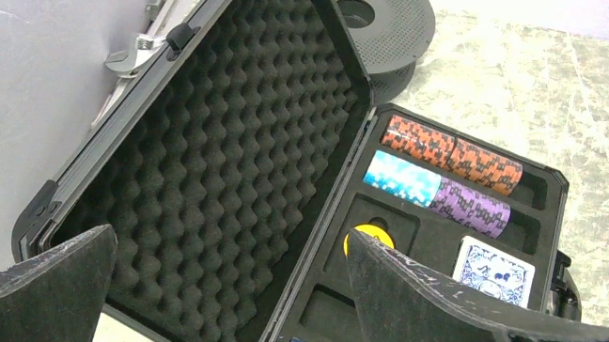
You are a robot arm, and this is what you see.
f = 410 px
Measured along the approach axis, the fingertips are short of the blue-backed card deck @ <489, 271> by 9.4 centimetres.
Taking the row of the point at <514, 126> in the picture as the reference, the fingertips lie below it.
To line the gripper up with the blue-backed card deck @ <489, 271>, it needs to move 22.5 centimetres to the right.
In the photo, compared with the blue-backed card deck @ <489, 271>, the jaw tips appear higher.
